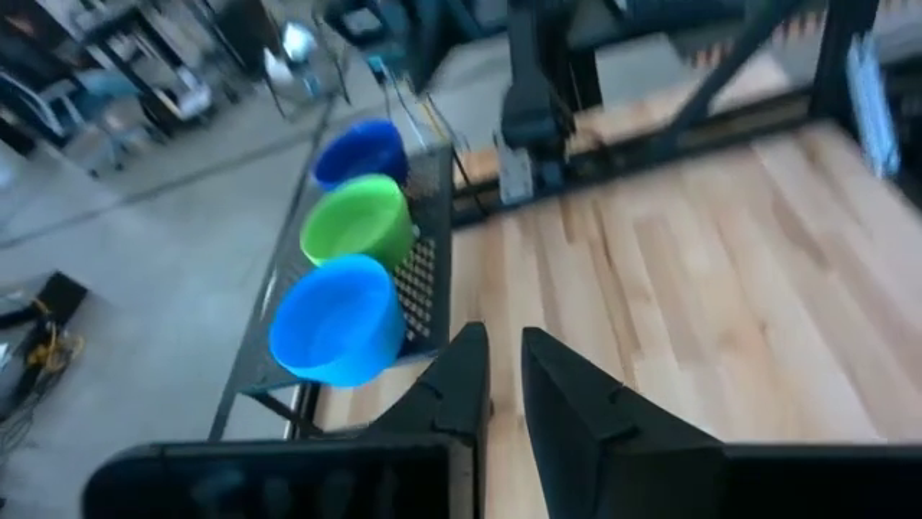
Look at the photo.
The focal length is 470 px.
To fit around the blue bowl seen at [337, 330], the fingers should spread 12.6 cm.
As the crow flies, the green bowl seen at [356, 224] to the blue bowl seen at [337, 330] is 14.7 cm.
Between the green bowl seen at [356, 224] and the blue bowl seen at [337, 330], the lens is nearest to the blue bowl.
